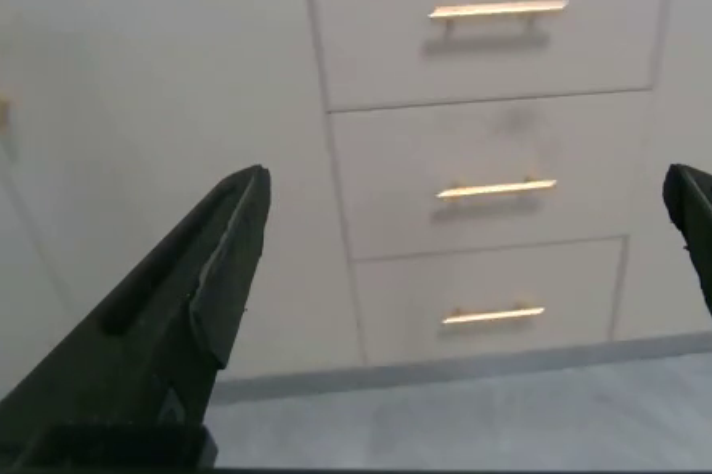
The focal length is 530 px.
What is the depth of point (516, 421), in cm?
85.6
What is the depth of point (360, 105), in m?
0.647
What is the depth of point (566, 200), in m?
0.750
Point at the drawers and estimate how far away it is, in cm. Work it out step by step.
Location: (492, 159)
Edge pixels: (343, 186), (639, 162)
Span in pixels = sqrt((639 - 343)^2 + (186 - 162)^2) = 297 px
Actual span ≈ 40.9 cm
Distance from the camera = focal length * actual span / span in pixels = 530 * 40.9 / 297 = 73.0 cm
